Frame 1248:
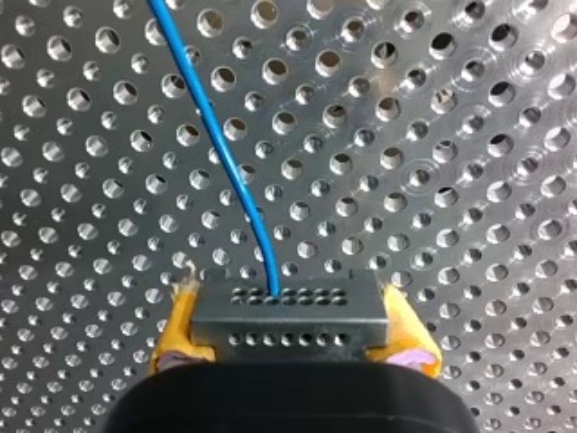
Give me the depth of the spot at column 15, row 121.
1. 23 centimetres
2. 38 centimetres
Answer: 1
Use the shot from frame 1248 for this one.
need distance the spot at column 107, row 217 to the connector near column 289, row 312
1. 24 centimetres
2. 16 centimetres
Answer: 2
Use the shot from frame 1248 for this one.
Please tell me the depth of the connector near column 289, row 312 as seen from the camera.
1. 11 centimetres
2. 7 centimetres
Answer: 1
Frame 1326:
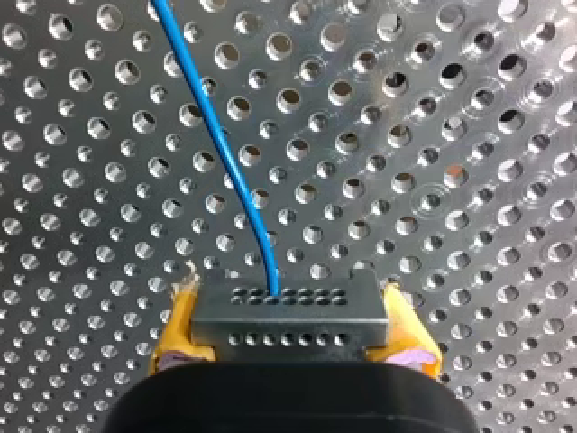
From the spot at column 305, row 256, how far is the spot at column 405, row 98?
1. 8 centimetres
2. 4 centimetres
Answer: 1
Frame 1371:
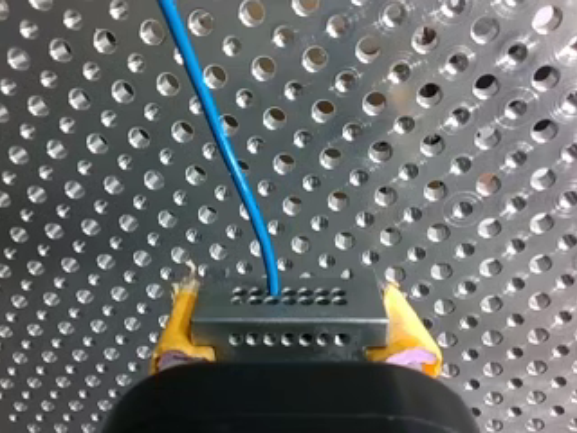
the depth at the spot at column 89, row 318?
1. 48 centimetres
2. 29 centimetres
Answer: 2
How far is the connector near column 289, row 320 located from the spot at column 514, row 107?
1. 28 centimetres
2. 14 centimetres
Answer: 2
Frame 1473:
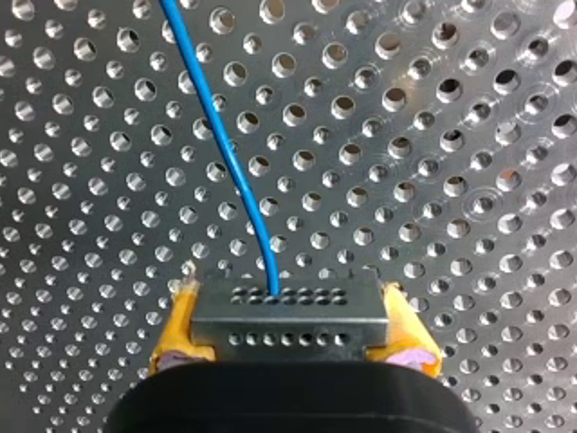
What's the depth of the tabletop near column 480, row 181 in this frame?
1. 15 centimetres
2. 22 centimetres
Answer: 2
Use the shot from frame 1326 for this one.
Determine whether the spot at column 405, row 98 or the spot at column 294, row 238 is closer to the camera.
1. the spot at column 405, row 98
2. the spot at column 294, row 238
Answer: 1
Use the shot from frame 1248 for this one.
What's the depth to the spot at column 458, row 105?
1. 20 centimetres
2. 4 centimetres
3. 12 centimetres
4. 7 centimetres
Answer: 1
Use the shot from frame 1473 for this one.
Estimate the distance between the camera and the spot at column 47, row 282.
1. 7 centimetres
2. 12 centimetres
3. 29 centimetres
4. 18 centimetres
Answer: 3
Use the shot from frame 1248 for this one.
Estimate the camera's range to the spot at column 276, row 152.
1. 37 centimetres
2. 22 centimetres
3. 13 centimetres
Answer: 2
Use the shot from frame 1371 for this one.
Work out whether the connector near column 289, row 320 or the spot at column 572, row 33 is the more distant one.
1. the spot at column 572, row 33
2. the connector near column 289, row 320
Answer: 1
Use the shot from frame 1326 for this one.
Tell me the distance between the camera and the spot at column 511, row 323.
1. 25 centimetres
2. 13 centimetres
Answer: 1
